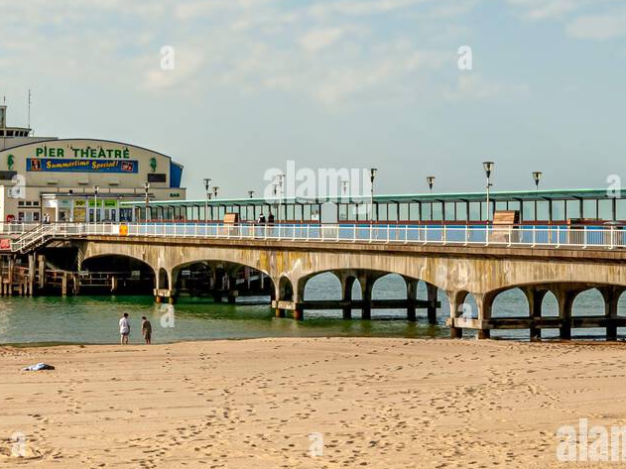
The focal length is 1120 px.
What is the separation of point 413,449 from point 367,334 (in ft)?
92.4

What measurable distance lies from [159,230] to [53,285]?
11.4 m

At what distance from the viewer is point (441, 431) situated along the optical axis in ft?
53.0

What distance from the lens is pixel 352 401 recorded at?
19.3 m

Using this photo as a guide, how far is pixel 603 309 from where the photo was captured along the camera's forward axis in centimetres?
7205

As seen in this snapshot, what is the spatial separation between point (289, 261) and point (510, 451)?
35.4 m

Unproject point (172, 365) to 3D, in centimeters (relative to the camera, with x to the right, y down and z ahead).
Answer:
(-323, 300, 2570)

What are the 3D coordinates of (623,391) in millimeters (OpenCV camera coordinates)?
(5509, 2782, 19870)

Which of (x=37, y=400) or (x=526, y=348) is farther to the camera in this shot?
(x=526, y=348)

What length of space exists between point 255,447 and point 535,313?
27.1 meters

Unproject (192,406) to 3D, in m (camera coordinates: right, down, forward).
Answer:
(-2.01, 2.88, 18.82)

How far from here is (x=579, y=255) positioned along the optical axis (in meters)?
33.1

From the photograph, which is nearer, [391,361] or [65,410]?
[65,410]

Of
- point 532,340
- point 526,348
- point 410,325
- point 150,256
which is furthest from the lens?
point 150,256

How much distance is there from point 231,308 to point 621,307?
29.7 metres

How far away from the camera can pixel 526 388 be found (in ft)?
68.3

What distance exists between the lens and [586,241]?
33.6m

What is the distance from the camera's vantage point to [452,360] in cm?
2663

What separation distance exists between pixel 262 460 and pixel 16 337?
30329 millimetres

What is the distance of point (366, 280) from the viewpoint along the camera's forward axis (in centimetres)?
5193

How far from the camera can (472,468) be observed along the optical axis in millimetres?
13618

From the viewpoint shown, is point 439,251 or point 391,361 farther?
point 439,251

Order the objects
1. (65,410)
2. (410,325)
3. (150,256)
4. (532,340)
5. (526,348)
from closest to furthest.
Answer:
(65,410), (526,348), (532,340), (410,325), (150,256)
